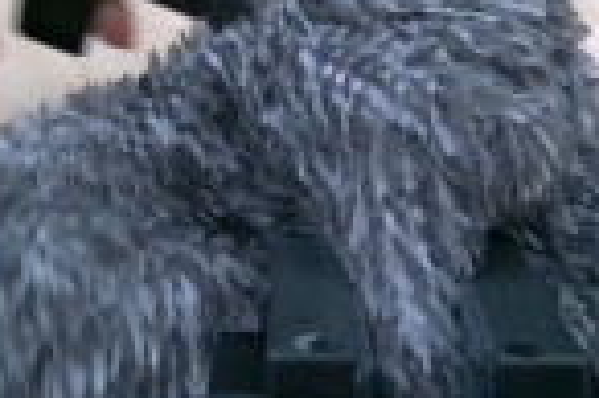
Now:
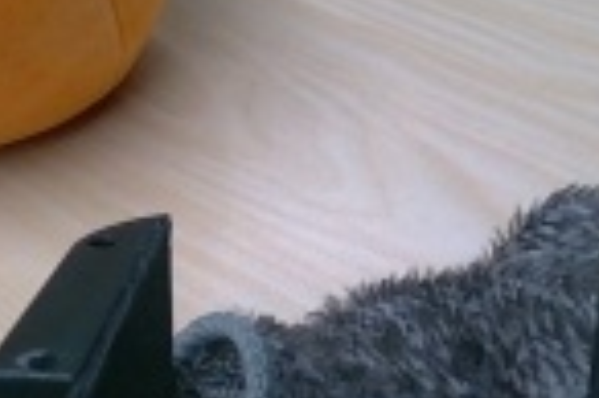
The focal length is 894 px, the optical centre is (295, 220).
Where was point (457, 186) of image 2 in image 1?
out of view
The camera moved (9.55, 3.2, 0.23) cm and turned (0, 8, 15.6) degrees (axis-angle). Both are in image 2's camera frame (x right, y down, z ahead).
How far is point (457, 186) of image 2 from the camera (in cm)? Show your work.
In image 1: out of view, so can't triangulate
Depth ≈ 21.0 cm
